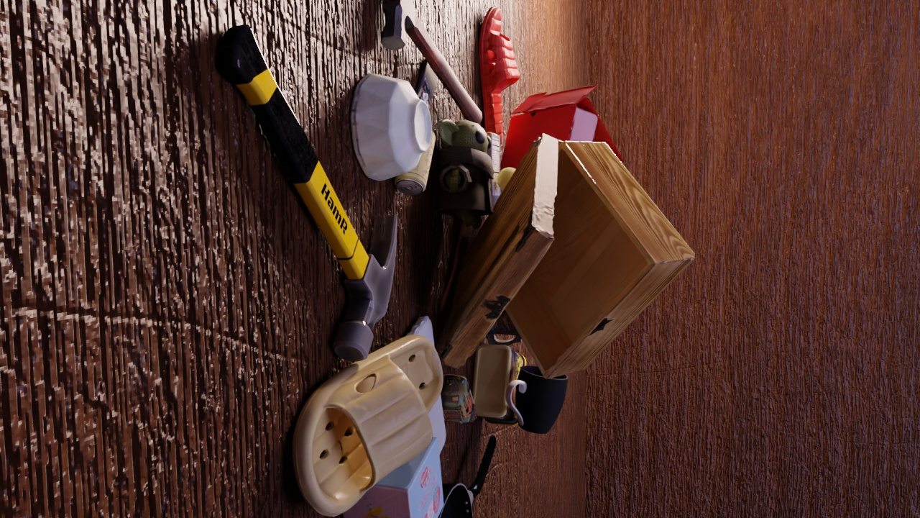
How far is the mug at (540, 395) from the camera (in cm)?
111.6
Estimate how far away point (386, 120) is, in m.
0.694
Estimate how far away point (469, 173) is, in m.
0.911
